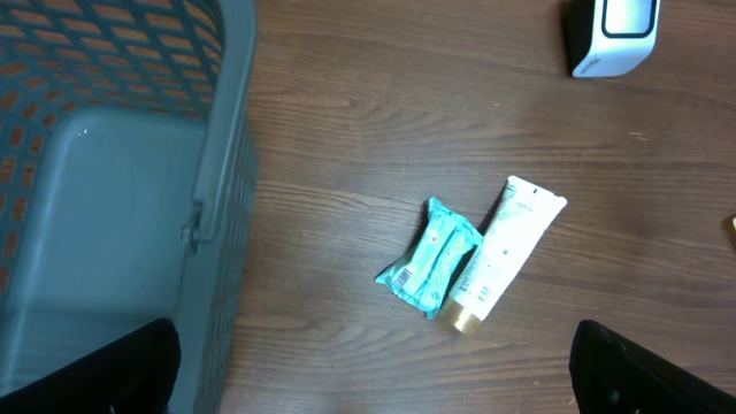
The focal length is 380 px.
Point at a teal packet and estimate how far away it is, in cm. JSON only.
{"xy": [415, 277], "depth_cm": 44.2}
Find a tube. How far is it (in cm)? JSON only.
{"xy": [530, 207], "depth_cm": 46.1}
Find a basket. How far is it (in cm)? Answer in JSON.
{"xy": [129, 167], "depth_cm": 44.8}
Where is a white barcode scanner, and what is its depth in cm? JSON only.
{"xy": [610, 24], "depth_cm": 46.7}
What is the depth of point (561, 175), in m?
0.51
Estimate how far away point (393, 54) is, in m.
0.51
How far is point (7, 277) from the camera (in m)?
0.40
